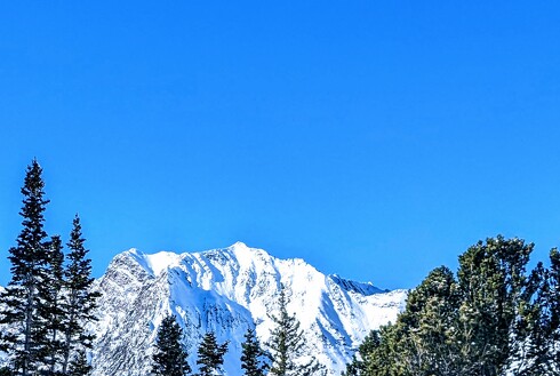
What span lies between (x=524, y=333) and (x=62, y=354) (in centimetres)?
1809

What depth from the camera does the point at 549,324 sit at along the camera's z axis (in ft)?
90.3

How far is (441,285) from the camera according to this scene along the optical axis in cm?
2418

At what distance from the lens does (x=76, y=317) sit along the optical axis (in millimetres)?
27356

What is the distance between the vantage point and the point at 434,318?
23.1 m

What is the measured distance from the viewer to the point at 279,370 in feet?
106

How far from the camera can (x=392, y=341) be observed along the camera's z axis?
24.6 metres

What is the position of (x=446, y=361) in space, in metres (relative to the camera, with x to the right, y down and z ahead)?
(5.60, 6.02, 22.83)

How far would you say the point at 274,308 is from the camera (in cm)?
3833

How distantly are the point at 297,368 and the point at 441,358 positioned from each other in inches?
442

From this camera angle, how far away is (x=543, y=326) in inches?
1061

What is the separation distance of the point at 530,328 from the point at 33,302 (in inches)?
718

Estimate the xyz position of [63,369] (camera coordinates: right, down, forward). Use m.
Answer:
(-9.03, 7.60, 25.53)

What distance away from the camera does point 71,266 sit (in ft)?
92.7

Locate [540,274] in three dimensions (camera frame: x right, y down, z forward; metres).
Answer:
(10.25, 3.60, 27.62)

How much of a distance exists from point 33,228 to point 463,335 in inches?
629
